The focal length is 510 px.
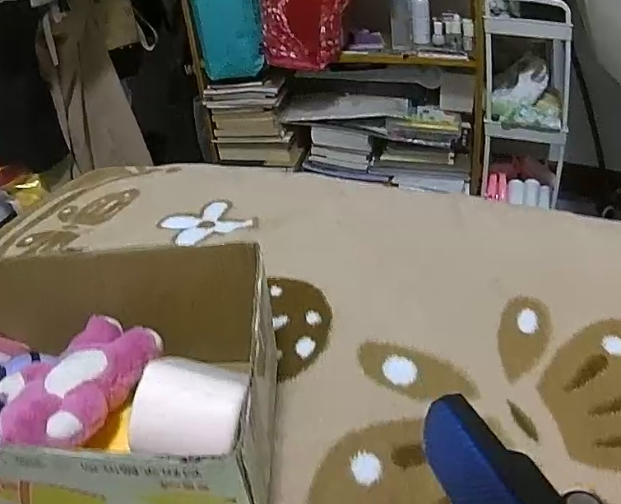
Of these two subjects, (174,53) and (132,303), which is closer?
(132,303)

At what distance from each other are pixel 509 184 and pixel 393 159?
29.6 cm

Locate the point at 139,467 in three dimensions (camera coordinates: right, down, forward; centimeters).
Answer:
(-7.0, 9.4, 19.6)

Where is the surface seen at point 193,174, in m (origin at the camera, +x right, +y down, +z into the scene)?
(-0.151, -0.101, 0.645)

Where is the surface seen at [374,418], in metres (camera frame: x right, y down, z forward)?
(0.045, 0.109, 0.325)

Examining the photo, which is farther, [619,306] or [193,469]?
[619,306]

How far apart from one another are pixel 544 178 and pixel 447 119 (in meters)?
0.304

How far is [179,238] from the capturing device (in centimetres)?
51.4

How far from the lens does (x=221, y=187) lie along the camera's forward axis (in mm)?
604

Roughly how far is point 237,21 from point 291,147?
0.343 m

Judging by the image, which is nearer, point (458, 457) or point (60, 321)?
point (458, 457)

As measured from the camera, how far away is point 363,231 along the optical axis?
0.507 meters

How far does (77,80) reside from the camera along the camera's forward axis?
1.101 metres

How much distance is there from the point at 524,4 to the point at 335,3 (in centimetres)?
40.4

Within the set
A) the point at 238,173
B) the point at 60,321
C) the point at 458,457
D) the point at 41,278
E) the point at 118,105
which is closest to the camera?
the point at 458,457

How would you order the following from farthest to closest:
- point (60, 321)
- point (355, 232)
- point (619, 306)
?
point (355, 232)
point (619, 306)
point (60, 321)

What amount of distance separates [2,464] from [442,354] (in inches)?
11.81

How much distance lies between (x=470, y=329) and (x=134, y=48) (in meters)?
1.132

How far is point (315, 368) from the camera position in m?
0.362

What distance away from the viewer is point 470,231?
50.0cm

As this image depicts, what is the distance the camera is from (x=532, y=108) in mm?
1018

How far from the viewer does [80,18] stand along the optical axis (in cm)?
102.2

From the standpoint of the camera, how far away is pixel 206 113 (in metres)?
1.235
